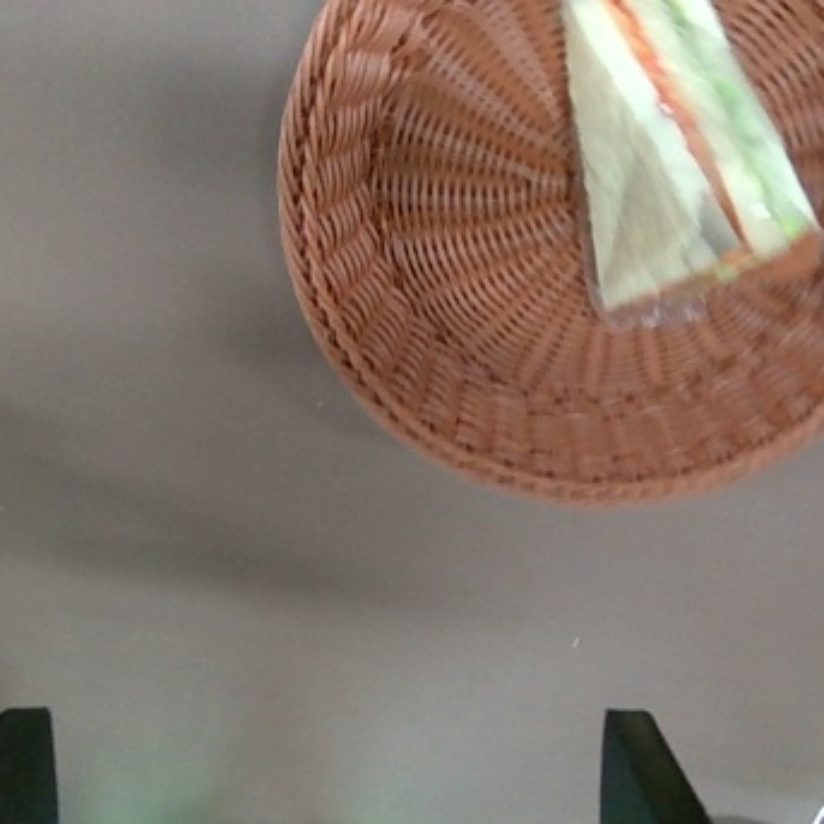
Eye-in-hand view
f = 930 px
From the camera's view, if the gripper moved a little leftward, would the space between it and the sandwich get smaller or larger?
larger

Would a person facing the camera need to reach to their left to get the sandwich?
yes

